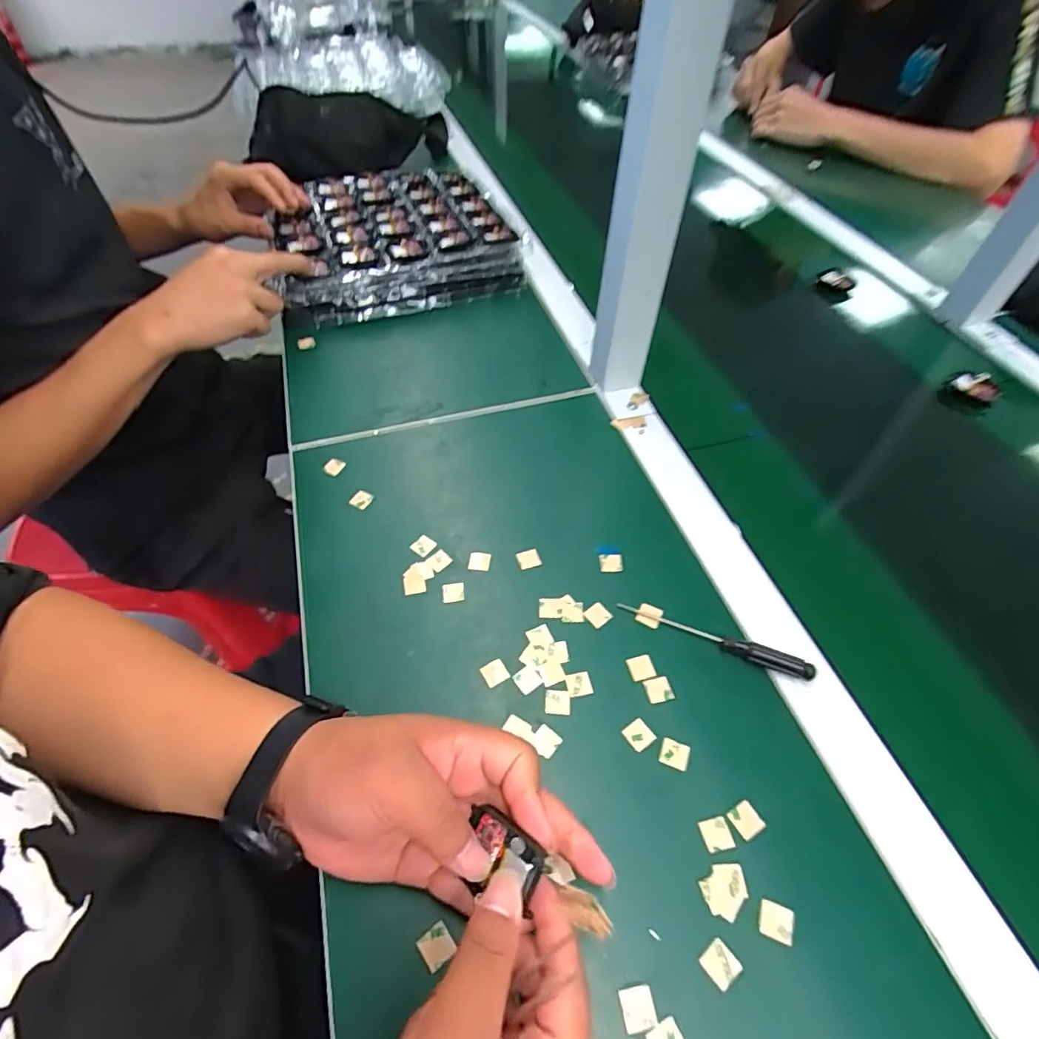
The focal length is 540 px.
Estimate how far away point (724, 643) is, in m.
0.365
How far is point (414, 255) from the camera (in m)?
0.646
